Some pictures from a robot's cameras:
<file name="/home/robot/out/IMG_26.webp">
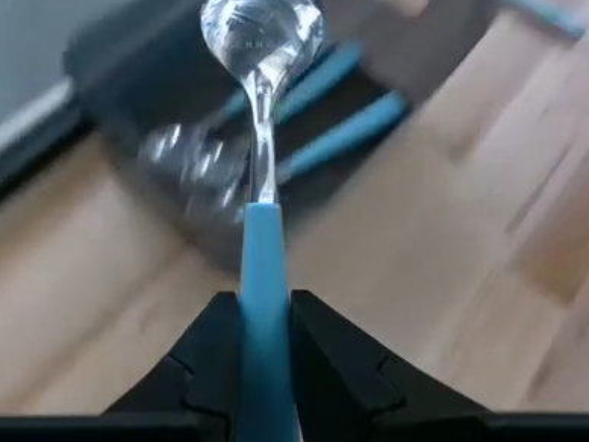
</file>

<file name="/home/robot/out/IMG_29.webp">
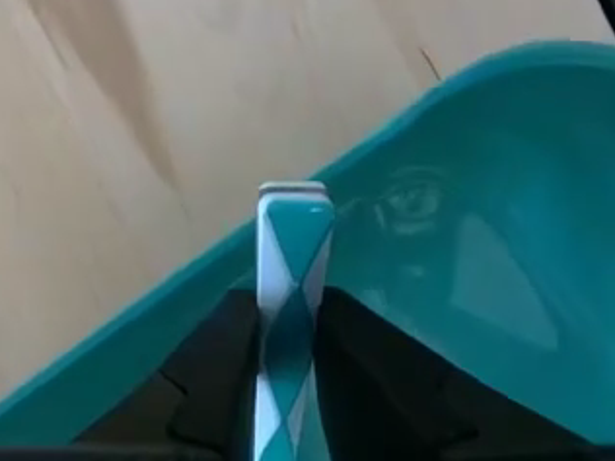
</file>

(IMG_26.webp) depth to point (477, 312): 267 mm
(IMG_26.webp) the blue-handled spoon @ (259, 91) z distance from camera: 110 mm
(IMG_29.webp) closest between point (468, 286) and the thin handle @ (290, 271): the thin handle @ (290, 271)
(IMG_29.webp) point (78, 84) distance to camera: 159 mm
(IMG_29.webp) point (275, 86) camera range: 162 mm
